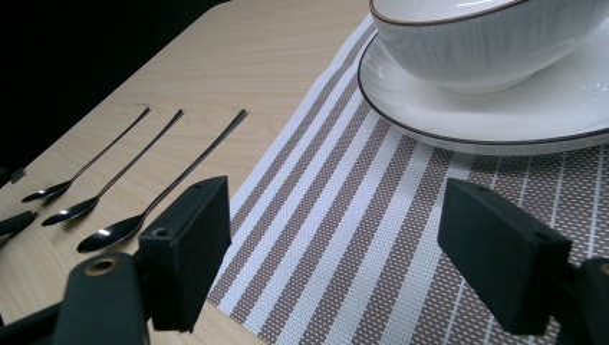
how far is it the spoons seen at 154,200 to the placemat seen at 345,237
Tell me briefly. Best guess: 19.0 centimetres.
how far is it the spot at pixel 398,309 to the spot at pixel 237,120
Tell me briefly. Best guess: 23.0 centimetres.
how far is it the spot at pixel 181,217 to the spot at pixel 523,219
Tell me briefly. Best guess: 7.8 centimetres.
